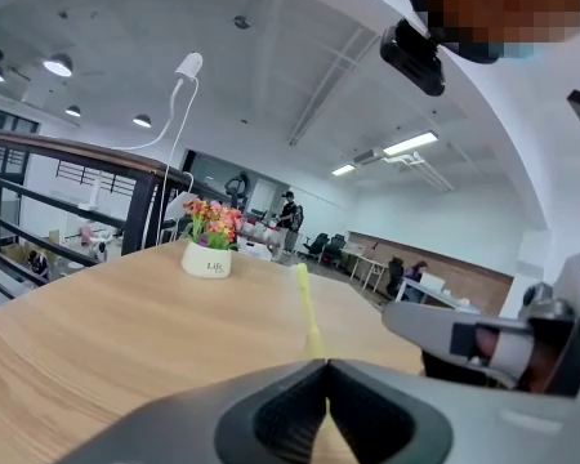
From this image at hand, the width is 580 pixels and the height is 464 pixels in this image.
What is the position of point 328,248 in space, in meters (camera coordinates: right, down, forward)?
(1.073, 0.448, 5.402)

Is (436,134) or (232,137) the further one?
(232,137)

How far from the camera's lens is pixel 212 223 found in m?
0.462

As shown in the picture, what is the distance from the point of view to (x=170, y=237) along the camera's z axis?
909mm

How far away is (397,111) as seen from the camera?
281.0cm

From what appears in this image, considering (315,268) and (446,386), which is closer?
(446,386)

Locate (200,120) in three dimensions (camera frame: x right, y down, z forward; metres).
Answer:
(-2.531, -3.132, 5.070)

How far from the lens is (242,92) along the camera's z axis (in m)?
4.130

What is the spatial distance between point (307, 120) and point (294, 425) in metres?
5.078

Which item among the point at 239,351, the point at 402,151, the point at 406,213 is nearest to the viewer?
the point at 239,351

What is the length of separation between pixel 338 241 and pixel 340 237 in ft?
0.470

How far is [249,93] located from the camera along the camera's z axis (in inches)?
162.64

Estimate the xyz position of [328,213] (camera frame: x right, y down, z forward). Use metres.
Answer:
(1.093, -0.559, 5.589)

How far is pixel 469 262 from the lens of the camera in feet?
7.756

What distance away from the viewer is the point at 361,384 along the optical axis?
64mm

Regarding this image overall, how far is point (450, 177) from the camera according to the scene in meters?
3.198

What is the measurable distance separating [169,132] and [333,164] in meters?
4.614

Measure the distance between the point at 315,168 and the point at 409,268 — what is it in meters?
3.758

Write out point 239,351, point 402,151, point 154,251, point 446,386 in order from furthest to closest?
point 402,151 > point 154,251 > point 239,351 > point 446,386

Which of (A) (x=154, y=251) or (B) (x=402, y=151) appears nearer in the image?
(A) (x=154, y=251)

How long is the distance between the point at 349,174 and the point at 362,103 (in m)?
2.977

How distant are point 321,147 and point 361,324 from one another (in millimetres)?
5728

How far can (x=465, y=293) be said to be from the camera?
228.1 centimetres
